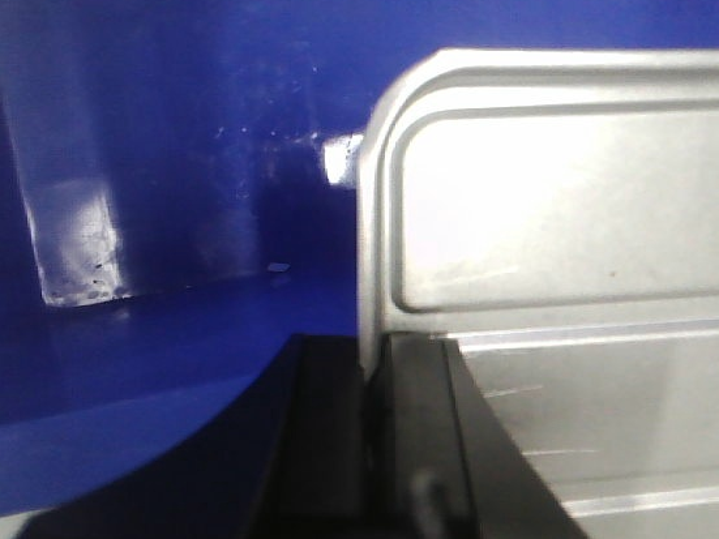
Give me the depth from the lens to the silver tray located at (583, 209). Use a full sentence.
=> The photo places the silver tray located at (583, 209) at a depth of 12.8 cm.
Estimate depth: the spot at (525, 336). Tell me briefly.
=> The scene depth at the spot at (525, 336) is 13.4 cm.
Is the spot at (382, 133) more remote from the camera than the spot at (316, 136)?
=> No.
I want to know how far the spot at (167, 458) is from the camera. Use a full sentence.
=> Looking through the camera, the spot at (167, 458) is about 7.4 cm away.
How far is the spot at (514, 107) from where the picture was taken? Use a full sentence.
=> The spot at (514, 107) has a depth from the camera of 11.8 cm.
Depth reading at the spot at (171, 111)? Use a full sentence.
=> Relative to the camera, the spot at (171, 111) sits at a depth of 29.2 cm.
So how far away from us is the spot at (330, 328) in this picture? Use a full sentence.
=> Seen from the camera, the spot at (330, 328) lies at a depth of 19.7 cm.
